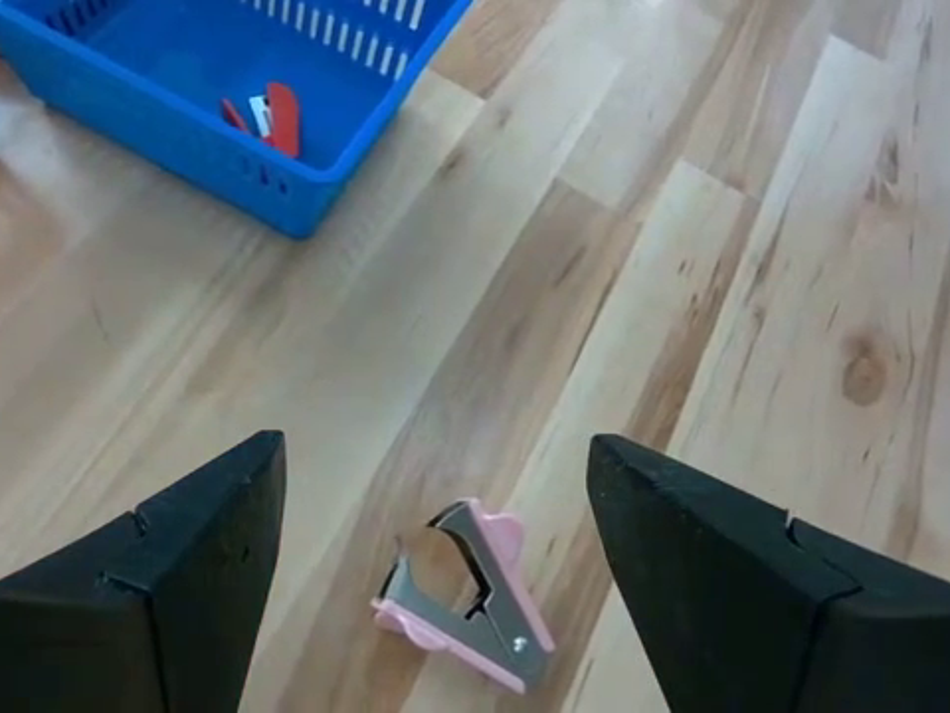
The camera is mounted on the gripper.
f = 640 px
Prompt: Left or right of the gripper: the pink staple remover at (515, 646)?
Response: right

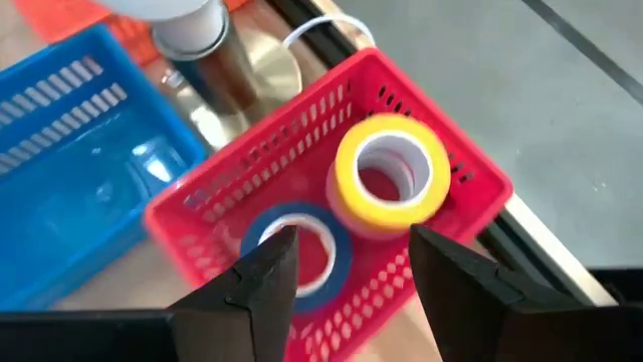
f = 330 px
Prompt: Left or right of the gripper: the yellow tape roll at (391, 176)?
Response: right

